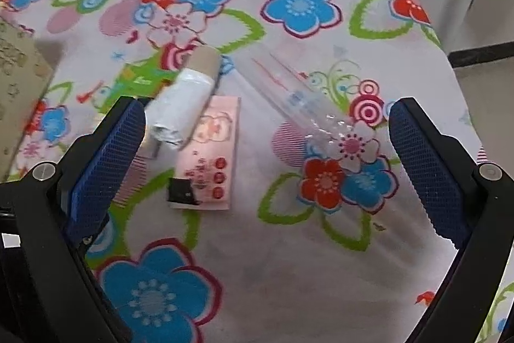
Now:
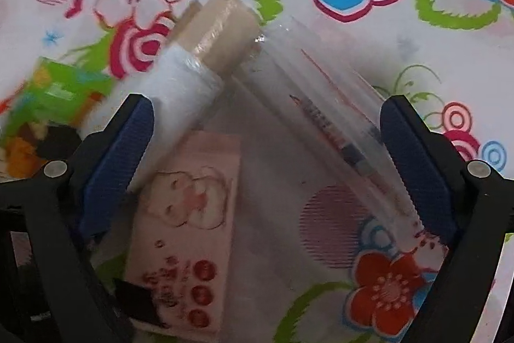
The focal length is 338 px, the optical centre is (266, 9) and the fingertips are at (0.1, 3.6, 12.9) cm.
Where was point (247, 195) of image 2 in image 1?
[242, 128]
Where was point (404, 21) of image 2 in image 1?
[340, 36]
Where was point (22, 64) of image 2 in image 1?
[98, 72]
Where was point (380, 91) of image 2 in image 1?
[319, 74]
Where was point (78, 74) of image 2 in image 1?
[152, 71]
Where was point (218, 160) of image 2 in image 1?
[226, 108]
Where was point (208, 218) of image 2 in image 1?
[222, 136]
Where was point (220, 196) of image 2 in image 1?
[228, 125]
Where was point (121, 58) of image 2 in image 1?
[168, 64]
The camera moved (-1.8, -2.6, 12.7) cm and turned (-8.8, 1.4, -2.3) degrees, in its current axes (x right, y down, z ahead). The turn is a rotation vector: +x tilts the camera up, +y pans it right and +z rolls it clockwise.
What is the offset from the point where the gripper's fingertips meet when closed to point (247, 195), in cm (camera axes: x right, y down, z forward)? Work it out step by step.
Same point in image 1: (242, 128)
Lens distortion: too large to triangulate
Depth by eye ≈ 12.3 cm
Right of the camera ≈ -0.7 cm
Down from the camera ≈ 7.6 cm
Offset = (right, down, depth) − fingertips = (-0.7, 7.6, 12.3) − (0.1, 3.6, 12.9) = (-0.8, 4.0, -0.6) cm
Between the fingers? no
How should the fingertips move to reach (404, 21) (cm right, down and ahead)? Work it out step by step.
Same point in image 1: (340, 36)
Lens distortion: too large to triangulate
Depth by eye ≈ 17.9 cm
Right of the camera ≈ 7.8 cm
Down from the camera ≈ 0.7 cm
Offset = (right, down, depth) − fingertips = (7.8, 0.7, 17.9) − (0.1, 3.6, 12.9) = (7.7, -2.9, 5.0) cm
Between the fingers? no
